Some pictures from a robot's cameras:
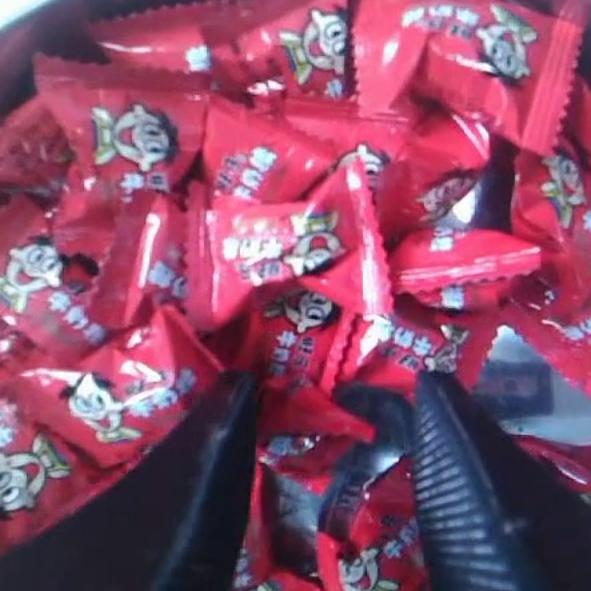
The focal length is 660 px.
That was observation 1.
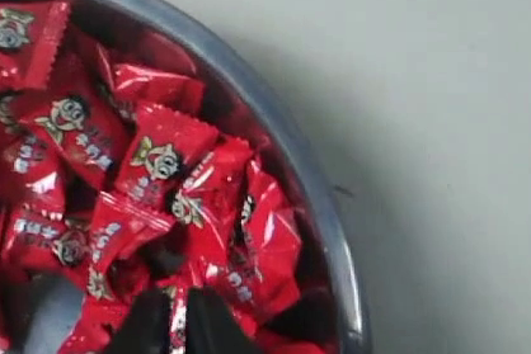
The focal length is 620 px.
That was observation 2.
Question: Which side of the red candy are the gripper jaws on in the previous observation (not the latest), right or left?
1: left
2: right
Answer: 1

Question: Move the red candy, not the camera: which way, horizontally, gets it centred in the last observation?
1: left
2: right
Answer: 2

